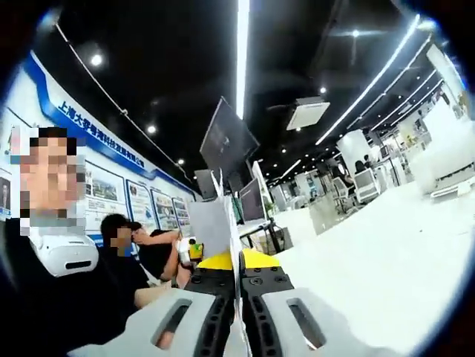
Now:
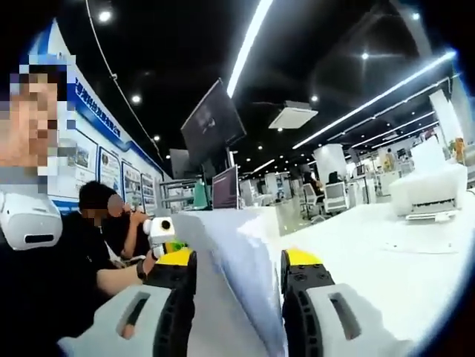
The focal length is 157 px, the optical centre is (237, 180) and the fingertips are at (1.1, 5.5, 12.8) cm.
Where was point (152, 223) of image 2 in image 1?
[181, 242]
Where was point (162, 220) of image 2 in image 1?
[189, 239]
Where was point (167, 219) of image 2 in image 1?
[193, 237]
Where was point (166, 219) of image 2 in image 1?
[192, 237]
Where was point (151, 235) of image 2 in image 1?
[181, 253]
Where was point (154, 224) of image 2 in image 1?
[183, 243]
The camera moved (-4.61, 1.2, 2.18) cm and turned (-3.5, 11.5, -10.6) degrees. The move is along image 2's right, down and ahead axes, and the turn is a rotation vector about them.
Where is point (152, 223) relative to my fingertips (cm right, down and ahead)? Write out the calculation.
Same point in image 1: (181, 242)
Lens distortion: too large to triangulate
Depth by eye ~ 30.1 cm
Right of the camera ~ -18.9 cm
Down from the camera ~ 9.5 cm
From the fingertips = (right, down, depth) - fingertips = (-18.9, 9.5, 30.1) - (1.1, 5.5, 12.8) = (-20.0, 4.0, 17.3) cm
Between the fingers? no
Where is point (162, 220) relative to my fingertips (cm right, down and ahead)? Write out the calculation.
Same point in image 1: (189, 239)
Lens distortion: too large to triangulate
Depth by eye ~ 31.7 cm
Right of the camera ~ -17.1 cm
Down from the camera ~ 9.0 cm
From the fingertips = (right, down, depth) - fingertips = (-17.1, 9.0, 31.7) - (1.1, 5.5, 12.8) = (-18.2, 3.5, 18.9) cm
Between the fingers? no
